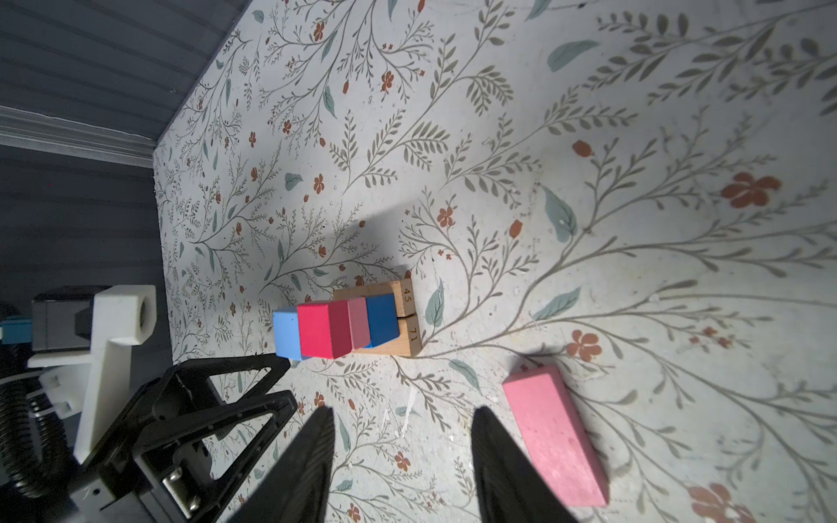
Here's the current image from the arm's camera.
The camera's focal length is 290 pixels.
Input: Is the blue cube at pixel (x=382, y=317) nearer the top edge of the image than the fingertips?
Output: Yep.
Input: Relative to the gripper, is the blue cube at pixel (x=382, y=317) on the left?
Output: yep
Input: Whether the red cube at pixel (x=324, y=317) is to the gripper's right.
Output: nope
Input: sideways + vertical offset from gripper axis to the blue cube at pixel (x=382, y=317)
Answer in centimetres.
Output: Move 1.3 cm left and 3.7 cm down.
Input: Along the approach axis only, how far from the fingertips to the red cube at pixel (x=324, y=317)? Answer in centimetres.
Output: 7.3 cm in the pointing direction.
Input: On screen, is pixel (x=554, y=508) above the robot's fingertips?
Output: Nope.
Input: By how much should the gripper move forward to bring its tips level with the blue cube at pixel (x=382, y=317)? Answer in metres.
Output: Around 0.099 m forward.
